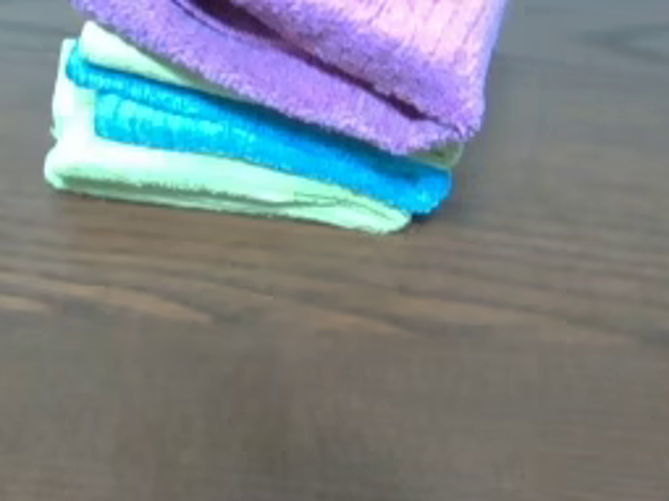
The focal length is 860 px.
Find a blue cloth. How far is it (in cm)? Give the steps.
Position in the image: (153, 114)
Edges: (98, 95), (435, 205)
Span in pixels = sqrt((435 - 98)^2 + (205 - 95)^2) = 354 px
Actual span: about 14.2 cm
Distance = focal length * actual span / span in pixels = 860 * 14.2 / 354 = 34.5 cm
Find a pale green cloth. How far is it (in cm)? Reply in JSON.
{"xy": [93, 166], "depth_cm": 34.8}
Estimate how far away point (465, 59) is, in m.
0.294
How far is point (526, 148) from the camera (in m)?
0.406
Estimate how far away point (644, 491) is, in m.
0.269
